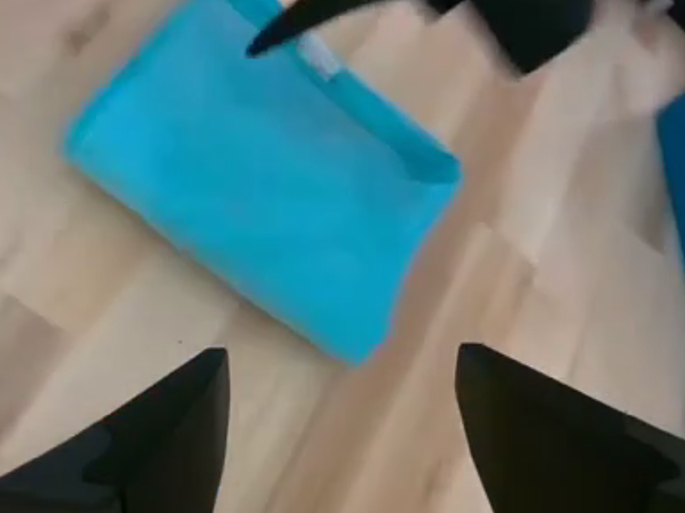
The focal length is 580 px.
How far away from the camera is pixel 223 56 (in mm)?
257

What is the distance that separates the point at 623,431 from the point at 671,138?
0.429 metres

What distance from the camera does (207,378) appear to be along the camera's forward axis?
8.7 centimetres

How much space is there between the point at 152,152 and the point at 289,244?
68 millimetres

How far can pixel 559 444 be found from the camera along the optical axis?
74 millimetres

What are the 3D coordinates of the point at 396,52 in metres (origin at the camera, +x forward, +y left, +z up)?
(0.340, -0.030, 0.117)

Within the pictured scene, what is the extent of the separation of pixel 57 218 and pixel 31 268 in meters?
0.023

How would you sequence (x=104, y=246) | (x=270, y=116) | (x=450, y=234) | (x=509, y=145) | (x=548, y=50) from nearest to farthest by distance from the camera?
(x=548, y=50) → (x=104, y=246) → (x=270, y=116) → (x=450, y=234) → (x=509, y=145)

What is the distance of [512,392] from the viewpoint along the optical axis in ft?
0.280

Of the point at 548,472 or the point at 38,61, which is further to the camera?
the point at 38,61

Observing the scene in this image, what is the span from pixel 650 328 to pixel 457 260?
6.08 inches

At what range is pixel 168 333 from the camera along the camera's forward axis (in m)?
0.230

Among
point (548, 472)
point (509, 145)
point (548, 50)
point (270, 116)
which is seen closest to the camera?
point (548, 472)

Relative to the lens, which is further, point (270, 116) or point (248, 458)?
point (270, 116)

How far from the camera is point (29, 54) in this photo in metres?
0.232

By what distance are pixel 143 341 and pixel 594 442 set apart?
0.190 meters

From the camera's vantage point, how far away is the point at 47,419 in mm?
199

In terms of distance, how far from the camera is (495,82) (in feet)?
1.228

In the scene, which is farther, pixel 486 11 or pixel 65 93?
pixel 65 93

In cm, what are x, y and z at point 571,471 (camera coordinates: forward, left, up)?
(7.2, -2.7, -2.6)

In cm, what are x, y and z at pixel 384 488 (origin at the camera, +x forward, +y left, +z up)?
(26.0, -1.8, -10.5)

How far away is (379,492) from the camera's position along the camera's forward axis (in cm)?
25.8
